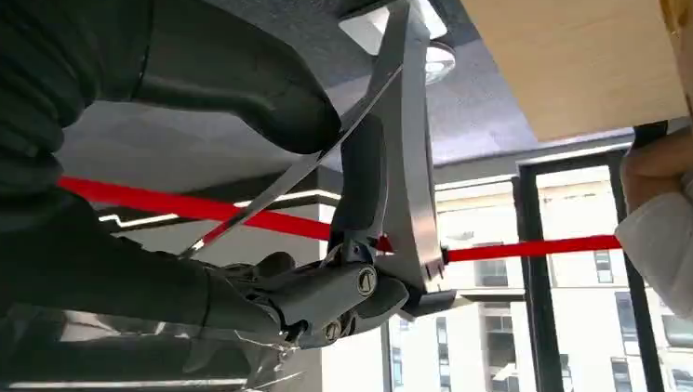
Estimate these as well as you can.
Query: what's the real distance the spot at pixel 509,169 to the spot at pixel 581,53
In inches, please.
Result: 122.5 in.
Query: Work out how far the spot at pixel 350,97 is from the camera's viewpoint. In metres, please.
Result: 2.130 m.
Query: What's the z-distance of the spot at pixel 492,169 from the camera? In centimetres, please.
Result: 329.2 cm.
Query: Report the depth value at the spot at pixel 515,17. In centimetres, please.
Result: 29.9 cm.
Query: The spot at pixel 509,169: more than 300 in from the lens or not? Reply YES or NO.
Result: NO.
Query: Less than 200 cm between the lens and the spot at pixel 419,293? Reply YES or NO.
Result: YES.
